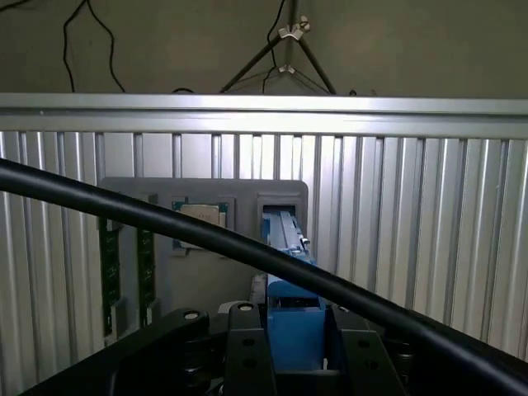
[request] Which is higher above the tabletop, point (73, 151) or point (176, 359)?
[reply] point (176, 359)
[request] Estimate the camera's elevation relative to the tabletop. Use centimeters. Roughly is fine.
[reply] 32
